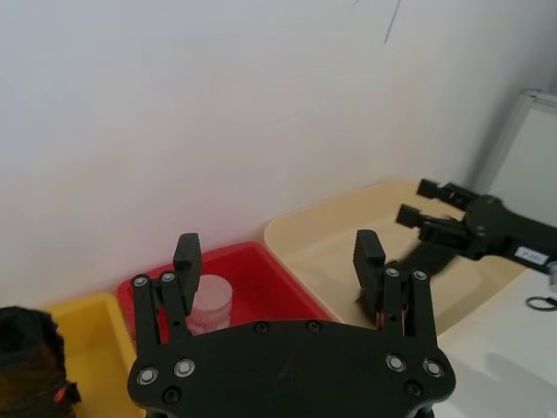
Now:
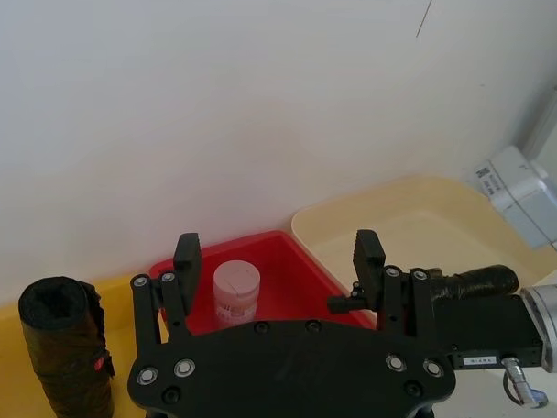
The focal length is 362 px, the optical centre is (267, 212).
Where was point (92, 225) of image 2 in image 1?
[53, 246]
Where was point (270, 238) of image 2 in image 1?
[243, 250]
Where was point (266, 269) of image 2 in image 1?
[237, 283]
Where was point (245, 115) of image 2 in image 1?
[212, 128]
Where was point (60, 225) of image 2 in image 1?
[17, 247]
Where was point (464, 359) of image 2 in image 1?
hidden
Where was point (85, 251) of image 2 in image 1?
[46, 273]
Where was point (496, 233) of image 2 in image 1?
hidden
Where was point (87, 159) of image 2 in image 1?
[43, 178]
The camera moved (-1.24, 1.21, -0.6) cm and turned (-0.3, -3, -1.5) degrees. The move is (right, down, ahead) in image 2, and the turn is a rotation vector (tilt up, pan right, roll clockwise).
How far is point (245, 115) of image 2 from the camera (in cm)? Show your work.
In image 1: (212, 128)
Lens distortion: small
With the camera's turn undone = (212, 128) rotated by (0.3, 3, 1.5) degrees = (233, 125)
Disparity in x = 233 − 245 = -12 px
Pixels from centre = 233 − 267 = -34 px
Depth = (focal length × move right − pixels from centre × move ahead) / disparity = (362 × (-1.24) − (-34) × (-0.6)) / (-12) = (-448.88 − 20.4) / (-12) = -469.28 / (-12) = 39.1 cm
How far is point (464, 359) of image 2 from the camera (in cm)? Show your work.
In image 1: hidden, so can't triangulate
Depth ≈ 23.8 cm
